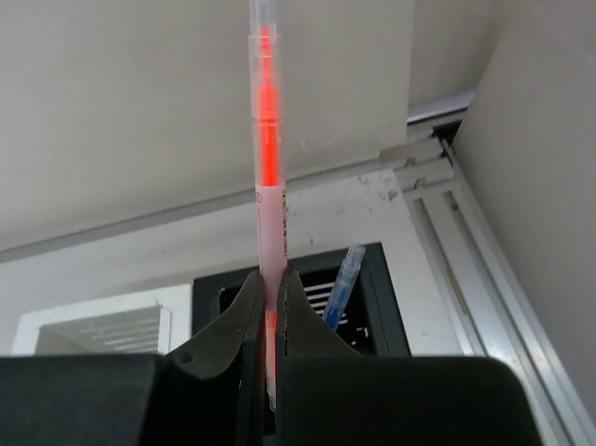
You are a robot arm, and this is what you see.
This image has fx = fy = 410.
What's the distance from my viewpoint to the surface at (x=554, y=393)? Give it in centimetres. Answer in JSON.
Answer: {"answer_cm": 29.2}
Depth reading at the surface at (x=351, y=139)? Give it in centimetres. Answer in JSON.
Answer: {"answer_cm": 40.3}
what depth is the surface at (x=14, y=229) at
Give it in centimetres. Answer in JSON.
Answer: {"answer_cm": 43.2}
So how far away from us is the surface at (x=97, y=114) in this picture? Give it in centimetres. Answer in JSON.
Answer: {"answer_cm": 33.0}
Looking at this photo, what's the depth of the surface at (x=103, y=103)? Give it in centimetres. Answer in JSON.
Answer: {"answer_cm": 32.1}
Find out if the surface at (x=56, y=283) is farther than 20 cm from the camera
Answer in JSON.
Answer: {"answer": true}
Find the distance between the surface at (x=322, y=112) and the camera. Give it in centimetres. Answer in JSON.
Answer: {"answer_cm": 36.7}
